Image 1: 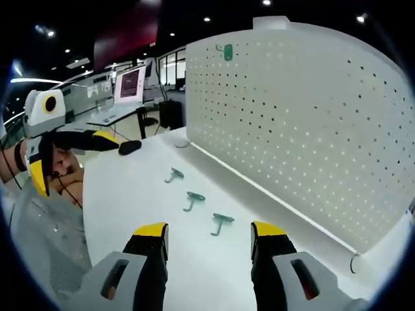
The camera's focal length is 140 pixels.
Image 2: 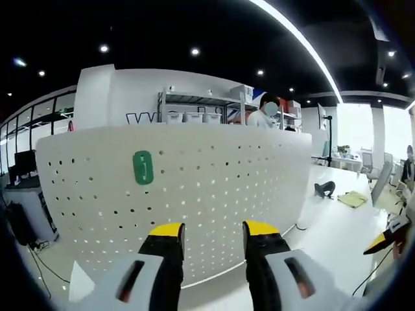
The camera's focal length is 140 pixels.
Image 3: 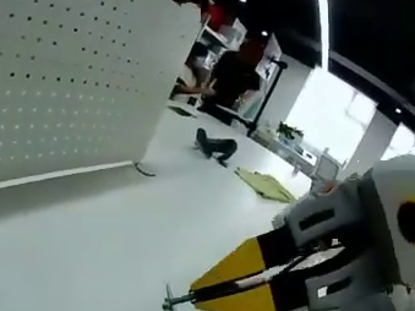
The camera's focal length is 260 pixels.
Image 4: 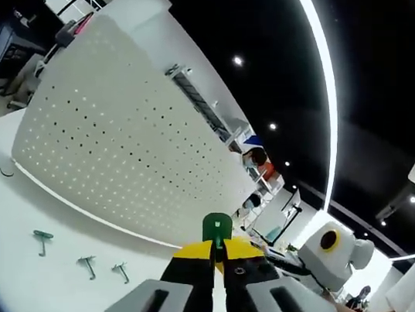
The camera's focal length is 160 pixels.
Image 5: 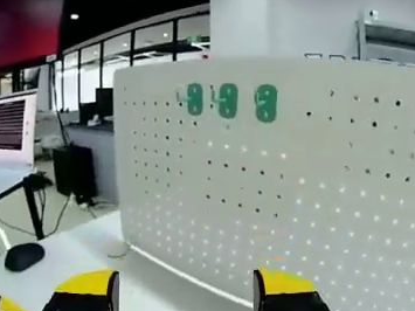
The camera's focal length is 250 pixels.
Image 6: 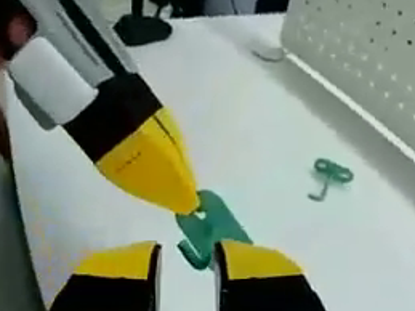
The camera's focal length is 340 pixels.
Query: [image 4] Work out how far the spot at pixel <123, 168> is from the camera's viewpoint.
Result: About 328 millimeters
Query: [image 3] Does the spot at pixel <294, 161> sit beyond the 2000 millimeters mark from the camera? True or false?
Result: True
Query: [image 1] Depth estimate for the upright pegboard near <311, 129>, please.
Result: About 186 millimeters
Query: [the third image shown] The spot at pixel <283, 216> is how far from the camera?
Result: About 153 millimeters
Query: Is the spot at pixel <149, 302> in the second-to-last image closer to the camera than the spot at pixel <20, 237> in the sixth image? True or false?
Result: False
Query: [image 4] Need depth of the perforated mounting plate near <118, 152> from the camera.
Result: About 310 millimeters
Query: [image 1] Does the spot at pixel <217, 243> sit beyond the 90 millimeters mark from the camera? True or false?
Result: True
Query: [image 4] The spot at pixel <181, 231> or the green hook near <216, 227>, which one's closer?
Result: The green hook near <216, 227>
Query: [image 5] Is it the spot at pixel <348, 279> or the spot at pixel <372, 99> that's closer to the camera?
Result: The spot at pixel <372, 99>
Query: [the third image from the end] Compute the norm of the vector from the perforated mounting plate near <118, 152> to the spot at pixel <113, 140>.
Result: About 30 millimeters
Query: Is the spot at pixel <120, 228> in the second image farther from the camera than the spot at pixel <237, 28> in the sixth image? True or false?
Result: False
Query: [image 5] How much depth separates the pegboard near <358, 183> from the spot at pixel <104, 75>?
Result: About 4510 millimeters
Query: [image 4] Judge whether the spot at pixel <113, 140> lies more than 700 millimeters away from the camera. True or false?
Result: False
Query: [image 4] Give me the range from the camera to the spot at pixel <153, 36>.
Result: About 2041 millimeters
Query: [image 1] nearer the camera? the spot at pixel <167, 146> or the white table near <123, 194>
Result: The white table near <123, 194>
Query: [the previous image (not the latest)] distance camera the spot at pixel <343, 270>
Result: About 259 millimeters
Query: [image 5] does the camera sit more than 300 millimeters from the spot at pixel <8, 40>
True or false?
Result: True
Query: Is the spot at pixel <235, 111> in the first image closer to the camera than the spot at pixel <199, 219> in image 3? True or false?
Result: True
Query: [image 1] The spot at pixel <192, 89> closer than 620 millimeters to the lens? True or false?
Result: True
